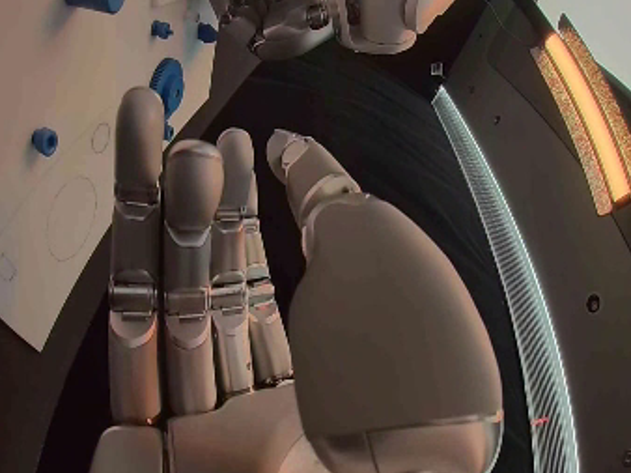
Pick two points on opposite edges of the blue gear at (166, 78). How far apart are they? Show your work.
Real span ≈ 4.5 cm
Edge pixels: (159, 63), (179, 103)
Span in pixels = √((179 − 159)² + (103 − 63)²) = 45 px
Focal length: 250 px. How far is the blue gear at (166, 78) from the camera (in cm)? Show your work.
Distance = focal length × real span / span in pixels = 250 × 4.5 / 45 = 25.0 cm
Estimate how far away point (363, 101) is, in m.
1.718
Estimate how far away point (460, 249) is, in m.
1.236
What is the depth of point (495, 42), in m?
1.589
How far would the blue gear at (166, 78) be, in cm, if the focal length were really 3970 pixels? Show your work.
Distance = focal length × real span / span in pixels = 3970 × 4.5 / 45 = 397.0 cm
